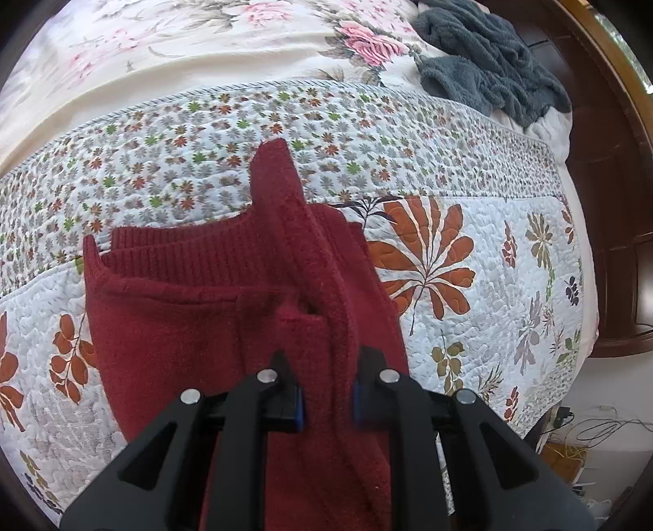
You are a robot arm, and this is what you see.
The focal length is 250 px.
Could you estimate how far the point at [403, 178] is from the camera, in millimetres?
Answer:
Close to 266 mm.
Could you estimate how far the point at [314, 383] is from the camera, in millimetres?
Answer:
Close to 84 mm.
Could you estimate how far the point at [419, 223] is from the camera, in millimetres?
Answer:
Close to 267 mm.
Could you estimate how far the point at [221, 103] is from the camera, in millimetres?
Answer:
Close to 209 mm.
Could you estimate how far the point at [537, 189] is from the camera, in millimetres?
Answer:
Close to 419 mm.
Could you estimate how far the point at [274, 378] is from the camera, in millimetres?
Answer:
Close to 79 mm.
